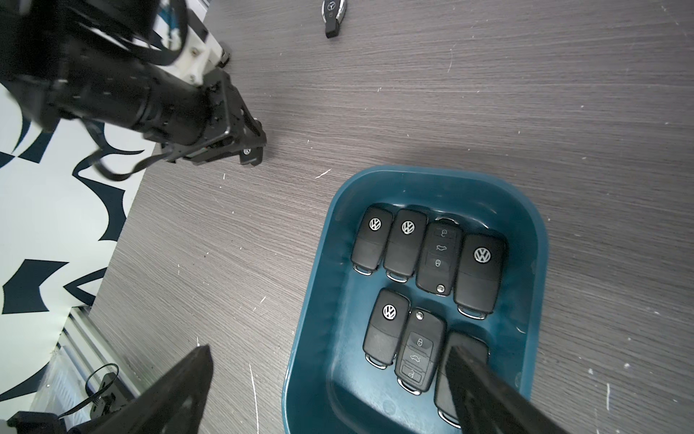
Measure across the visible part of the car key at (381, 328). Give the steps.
Physical span: about 3.1 cm
Edges: (368, 324), (401, 334)
Apparent span = sqrt((401 - 368)^2 + (334 - 324)^2) = 34 px
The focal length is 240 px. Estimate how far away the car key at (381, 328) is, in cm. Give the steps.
Distance = focal length * physical span / apparent span = 240 * 3.1 / 34 = 21.9 cm
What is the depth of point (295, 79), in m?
0.393
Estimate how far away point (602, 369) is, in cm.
18.2
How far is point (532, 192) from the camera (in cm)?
22.4
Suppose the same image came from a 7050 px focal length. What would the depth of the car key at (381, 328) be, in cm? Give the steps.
Distance = focal length * physical span / apparent span = 7050 * 3.1 / 34 = 642.8 cm
